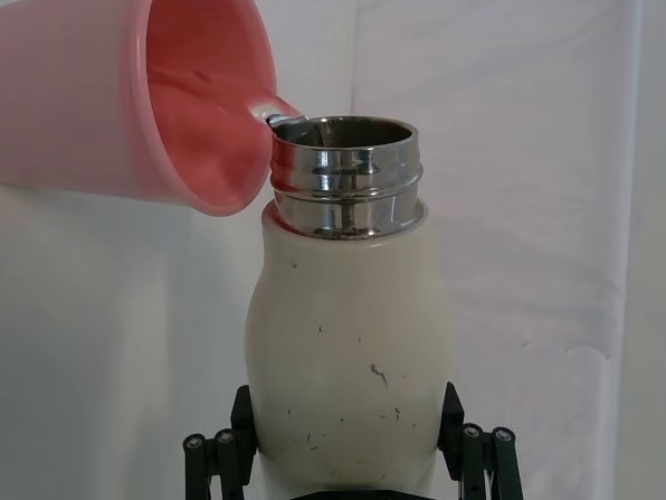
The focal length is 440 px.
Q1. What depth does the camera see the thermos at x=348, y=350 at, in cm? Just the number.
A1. 12.0

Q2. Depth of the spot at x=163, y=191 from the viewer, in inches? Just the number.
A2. 4.2

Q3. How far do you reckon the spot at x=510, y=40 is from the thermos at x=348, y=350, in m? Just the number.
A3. 0.460

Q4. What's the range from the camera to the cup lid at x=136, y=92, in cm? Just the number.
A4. 9.1

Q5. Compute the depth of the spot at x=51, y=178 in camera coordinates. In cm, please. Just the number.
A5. 12.4

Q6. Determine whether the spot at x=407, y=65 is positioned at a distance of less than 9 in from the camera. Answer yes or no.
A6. No

